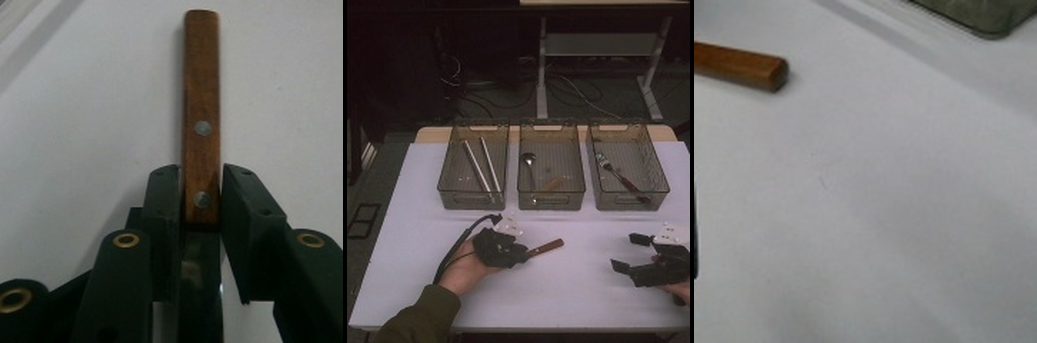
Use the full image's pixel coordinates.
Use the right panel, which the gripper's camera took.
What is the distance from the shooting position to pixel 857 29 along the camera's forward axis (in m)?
0.237

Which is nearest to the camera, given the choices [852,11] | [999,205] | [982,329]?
[982,329]

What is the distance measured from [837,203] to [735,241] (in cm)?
3.8

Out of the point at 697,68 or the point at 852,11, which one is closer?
the point at 697,68

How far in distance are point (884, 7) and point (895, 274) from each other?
0.156m

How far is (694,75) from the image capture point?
222 millimetres

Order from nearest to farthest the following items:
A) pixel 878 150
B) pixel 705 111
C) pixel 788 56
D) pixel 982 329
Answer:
1. pixel 982 329
2. pixel 878 150
3. pixel 705 111
4. pixel 788 56

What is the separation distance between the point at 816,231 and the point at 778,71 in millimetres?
82

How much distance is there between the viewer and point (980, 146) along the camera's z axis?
0.180 meters

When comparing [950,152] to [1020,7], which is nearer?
[950,152]

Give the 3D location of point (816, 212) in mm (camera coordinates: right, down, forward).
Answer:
(-18, 14, 165)

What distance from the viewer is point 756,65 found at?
8.07 inches

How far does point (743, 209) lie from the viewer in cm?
16.8

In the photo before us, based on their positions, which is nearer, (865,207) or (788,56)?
(865,207)

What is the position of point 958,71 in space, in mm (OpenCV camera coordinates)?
(41, -45, 209)

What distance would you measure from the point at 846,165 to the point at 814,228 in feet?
0.099

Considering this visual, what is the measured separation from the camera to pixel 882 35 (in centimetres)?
23.1

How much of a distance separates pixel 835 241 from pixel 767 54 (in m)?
0.117

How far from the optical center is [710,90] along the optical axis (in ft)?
0.702

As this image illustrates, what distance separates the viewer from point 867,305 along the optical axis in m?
0.141

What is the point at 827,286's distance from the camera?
0.146 meters

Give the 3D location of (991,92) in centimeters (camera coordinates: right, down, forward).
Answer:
(5.2, -3.3, 19.9)

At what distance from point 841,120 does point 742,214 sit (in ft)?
0.191
